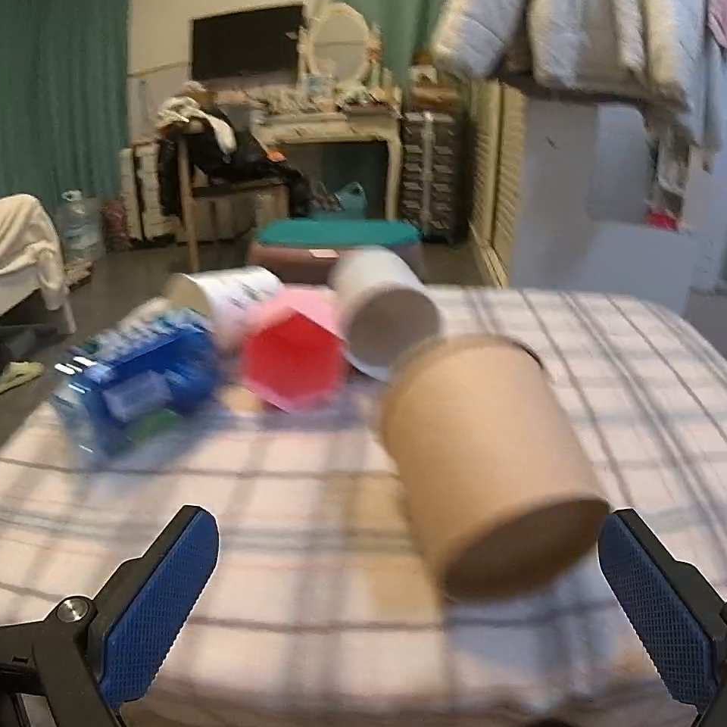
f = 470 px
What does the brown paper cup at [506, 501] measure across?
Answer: 6.9 centimetres.
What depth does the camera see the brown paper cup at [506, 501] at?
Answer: 14.3 centimetres.
